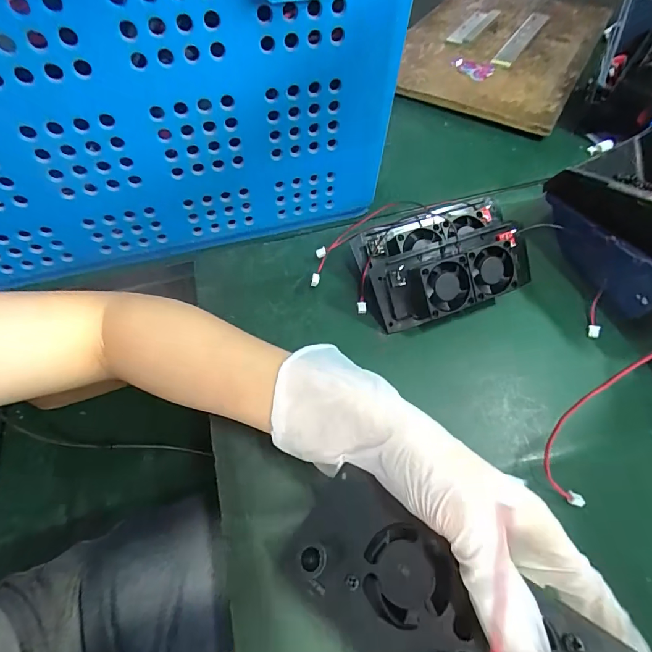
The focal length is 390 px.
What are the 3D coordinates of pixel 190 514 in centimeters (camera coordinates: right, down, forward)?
(-14.7, 20.5, 42.6)

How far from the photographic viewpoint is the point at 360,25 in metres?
0.240

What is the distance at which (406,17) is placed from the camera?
251 millimetres

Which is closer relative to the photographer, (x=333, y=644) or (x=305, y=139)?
(x=333, y=644)

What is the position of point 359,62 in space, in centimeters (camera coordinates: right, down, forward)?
(2.2, -17.2, 25.7)

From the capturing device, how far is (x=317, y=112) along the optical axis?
0.280 metres

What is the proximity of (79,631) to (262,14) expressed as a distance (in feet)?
1.646

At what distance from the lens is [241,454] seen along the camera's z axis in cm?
25.4

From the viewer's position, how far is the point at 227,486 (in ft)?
0.811

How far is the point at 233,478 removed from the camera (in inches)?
9.79

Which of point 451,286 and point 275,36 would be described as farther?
point 451,286

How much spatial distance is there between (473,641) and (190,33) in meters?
0.316

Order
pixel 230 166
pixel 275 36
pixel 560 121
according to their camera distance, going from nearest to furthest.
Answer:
pixel 275 36
pixel 230 166
pixel 560 121

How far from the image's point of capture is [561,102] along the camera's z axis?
0.477 meters

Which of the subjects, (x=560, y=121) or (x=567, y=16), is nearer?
(x=560, y=121)

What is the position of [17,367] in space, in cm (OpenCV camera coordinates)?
(-17.9, 2.4, 22.8)

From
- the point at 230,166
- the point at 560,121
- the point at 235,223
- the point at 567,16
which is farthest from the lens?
the point at 567,16

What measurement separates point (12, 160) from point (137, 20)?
11.7 cm

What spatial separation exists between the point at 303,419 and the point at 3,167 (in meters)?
0.243

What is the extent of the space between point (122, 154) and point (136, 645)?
1.369 ft

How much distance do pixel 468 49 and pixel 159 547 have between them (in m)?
0.722

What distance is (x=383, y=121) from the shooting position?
30.5cm

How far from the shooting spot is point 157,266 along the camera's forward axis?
0.355 metres
